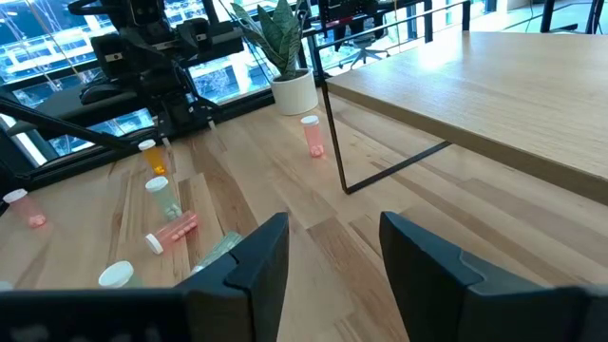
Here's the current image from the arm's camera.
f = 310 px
> Using pixel coordinates with the origin at the top-left corner, does the pink bottle seen at [309, 120] have a larger x value than the white cap seen at [117, 275]?
Yes
> Starting a slow downward pan at the top of the picture, which would a viewer see before the other: the white cap seen at [117, 275] or the pink bottle seen at [309, 120]?
The pink bottle
> Is it correct to say that the pink bottle seen at [309, 120] sits nearer to the camera than the white cap seen at [117, 275]?
No
> If you sort the pink bottle seen at [309, 120] and the white cap seen at [117, 275] by negative x ascending, which is at index 0, the white cap seen at [117, 275] or the pink bottle seen at [309, 120]?
The pink bottle
> Scrolling through this picture from its lower end, which of the white cap seen at [117, 275] or the pink bottle seen at [309, 120] do you come across first?
The white cap
